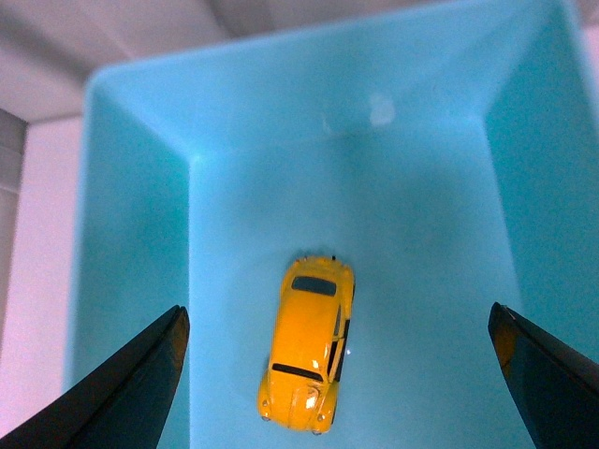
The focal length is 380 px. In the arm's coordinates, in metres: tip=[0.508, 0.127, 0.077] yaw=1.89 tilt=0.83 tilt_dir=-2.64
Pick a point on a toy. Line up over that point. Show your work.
Toy: at (308, 354)
Where the gripper would land: (352, 326)
Gap right in the picture: about -0.022 m
Gap up in the picture: about -0.016 m
Picture right, in the arm's axes = (cos(yaw), sin(yaw)) = (cos(1.89), sin(1.89)) = (-0.314, 0.949)
Picture up, in the arm's axes = (-sin(yaw), cos(yaw)) = (-0.949, -0.314)
Move = gap right * picture right + gap up * picture up = -0.022 * (-0.314, 0.949) + (-0.016) * (-0.949, -0.314) = (0.022, -0.016) m
Target = tip + move = (0.508, 0.127) + (0.022, -0.016) = (0.530, 0.111) m
Length of the move = sqrt(0.022^2 + (-0.016)^2) = 0.027 m
Lined up before the move (within 0.02 m)? 0.027 >= 0.02, so no
